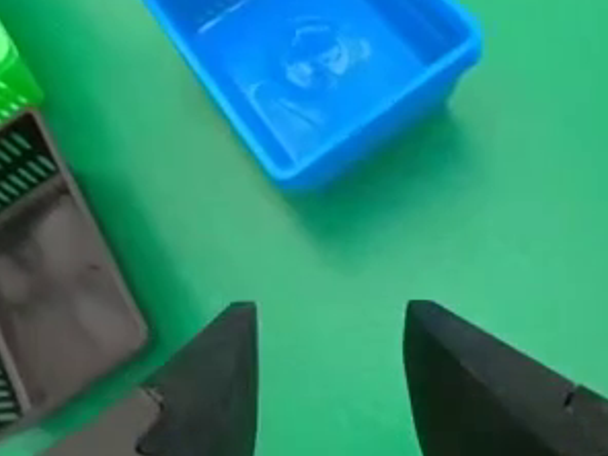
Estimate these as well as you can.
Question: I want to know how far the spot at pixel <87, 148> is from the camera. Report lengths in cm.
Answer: about 40.2 centimeters

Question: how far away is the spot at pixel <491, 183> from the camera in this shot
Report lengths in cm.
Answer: about 34.6 centimeters

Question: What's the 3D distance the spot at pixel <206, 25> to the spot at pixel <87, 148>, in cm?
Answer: about 10.5 centimeters

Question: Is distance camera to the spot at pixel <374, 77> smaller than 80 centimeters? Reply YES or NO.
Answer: YES

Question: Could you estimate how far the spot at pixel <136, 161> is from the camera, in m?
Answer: about 0.393 meters

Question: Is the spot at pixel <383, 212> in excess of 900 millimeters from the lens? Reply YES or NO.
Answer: NO

